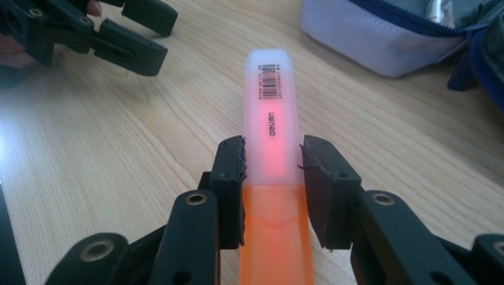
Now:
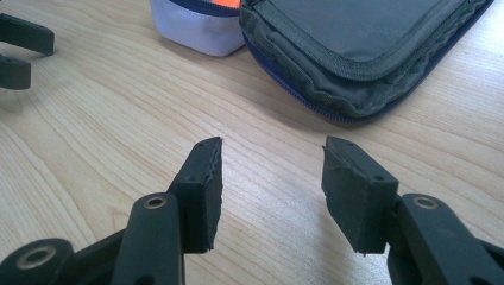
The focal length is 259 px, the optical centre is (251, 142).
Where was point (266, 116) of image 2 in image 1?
[474, 172]
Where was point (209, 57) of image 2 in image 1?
[372, 74]
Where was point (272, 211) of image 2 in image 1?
out of view
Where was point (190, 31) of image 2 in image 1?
[367, 43]
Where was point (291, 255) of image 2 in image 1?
out of view
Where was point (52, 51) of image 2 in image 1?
[170, 32]
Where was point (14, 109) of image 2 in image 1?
[140, 97]
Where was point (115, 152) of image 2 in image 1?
hidden
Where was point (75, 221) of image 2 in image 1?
hidden
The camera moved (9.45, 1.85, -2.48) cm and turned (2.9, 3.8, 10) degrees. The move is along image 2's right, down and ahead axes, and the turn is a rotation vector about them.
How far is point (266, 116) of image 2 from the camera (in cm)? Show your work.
Match in image 1: (474, 172)
Lens distortion: small
Without the rotation = (474, 172) rotated by (-2.9, -3.8, -10) degrees = (449, 147)
Shift in x = 449 - 266 = 183 px
Pixels from centre = 449 - 251 = 198 px
Depth = (focal length * move right - pixels from centre * move ahead) / shift = (259 * 9.45 - 198 * (-2.48)) / 183 = (2447.55 - (-491.04)) / 183 = 2938.59 / 183 = 16.1 cm
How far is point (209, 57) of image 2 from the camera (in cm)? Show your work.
Match in image 1: (372, 74)
Lens distortion: small
Without the rotation = (372, 74) rotated by (-2.9, -3.8, -10) degrees = (338, 72)
Shift in x = 338 - 209 = 129 px
Pixels from centre = 338 - 251 = 87 px
Depth = (focal length * move right - pixels from centre * move ahead) / shift = (259 * 9.45 - 87 * (-2.48)) / 129 = (2447.55 - (-215.76)) / 129 = 2663.31 / 129 = 20.6 cm
